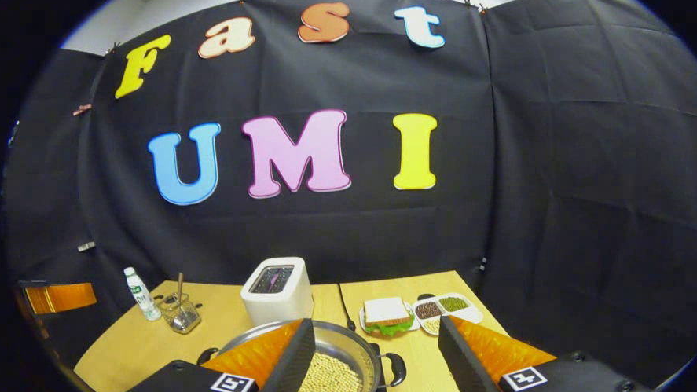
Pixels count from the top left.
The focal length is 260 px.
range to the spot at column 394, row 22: 83 centimetres
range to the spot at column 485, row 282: 95 centimetres
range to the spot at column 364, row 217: 91 centimetres
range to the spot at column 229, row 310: 65 centimetres
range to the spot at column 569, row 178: 58 centimetres
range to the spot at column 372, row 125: 87 centimetres
